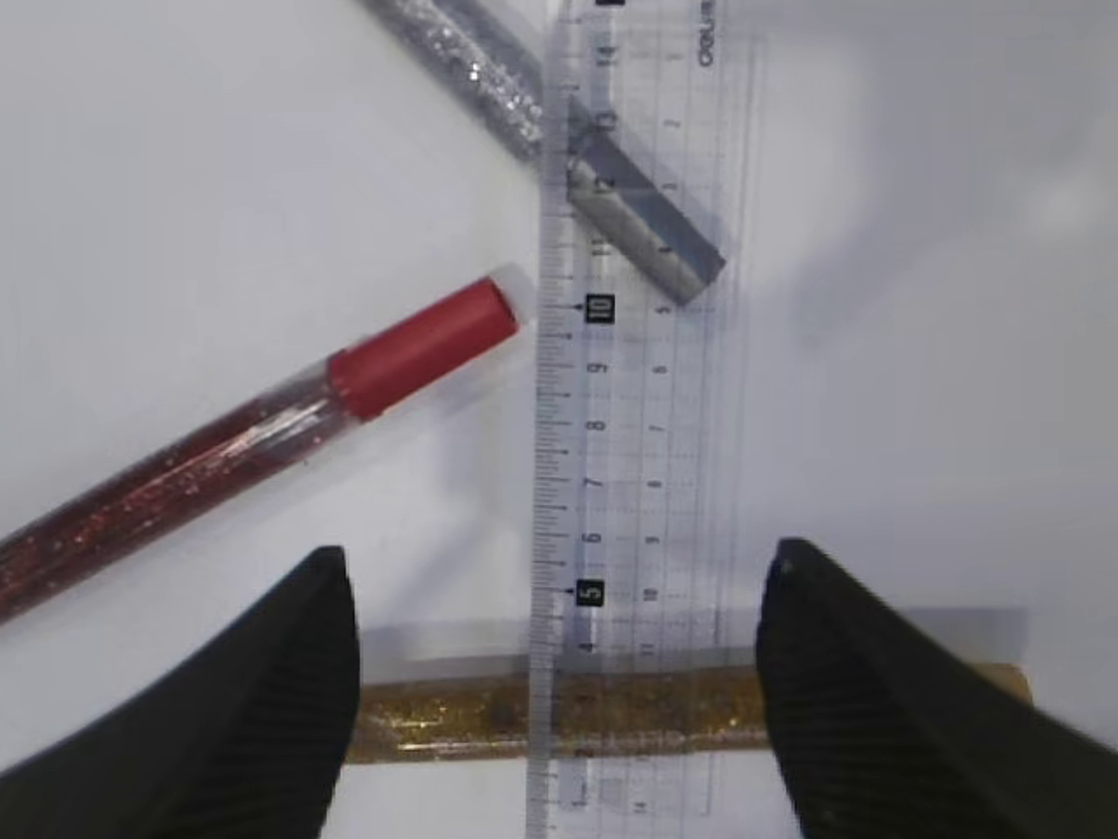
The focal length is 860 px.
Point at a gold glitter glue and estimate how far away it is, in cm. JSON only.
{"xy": [645, 705], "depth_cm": 15.8}
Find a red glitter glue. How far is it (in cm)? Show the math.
Location: (245, 446)
Edge pixels: (228, 413), (264, 477)
Span in pixels = sqrt((264 - 228)^2 + (477 - 413)^2) = 73 px
True span: about 1.3 cm
Distance from the camera = focal length * true span / span in pixels = 860 * 1.3 / 73 = 15.3 cm
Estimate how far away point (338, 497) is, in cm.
16.7
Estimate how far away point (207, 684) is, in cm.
8.2
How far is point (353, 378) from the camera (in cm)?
14.9
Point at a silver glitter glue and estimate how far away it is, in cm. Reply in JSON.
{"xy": [524, 123], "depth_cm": 14.4}
